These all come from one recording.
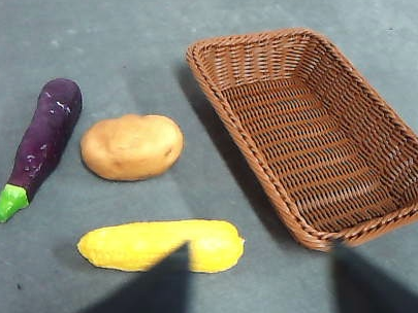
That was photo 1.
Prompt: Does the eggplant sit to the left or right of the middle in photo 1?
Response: left

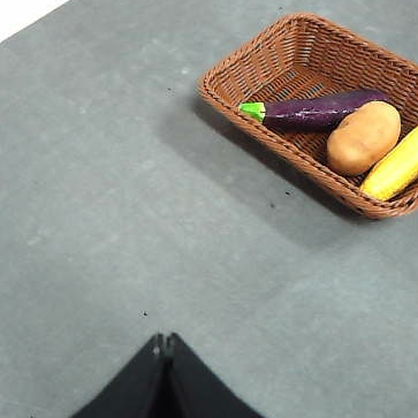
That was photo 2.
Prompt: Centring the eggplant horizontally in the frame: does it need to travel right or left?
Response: left

